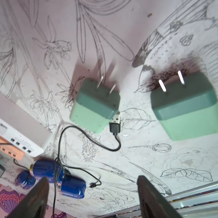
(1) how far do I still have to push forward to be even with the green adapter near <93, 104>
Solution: The approach-axis offset between the TCP and the green adapter near <93, 104> is 4.7 cm.
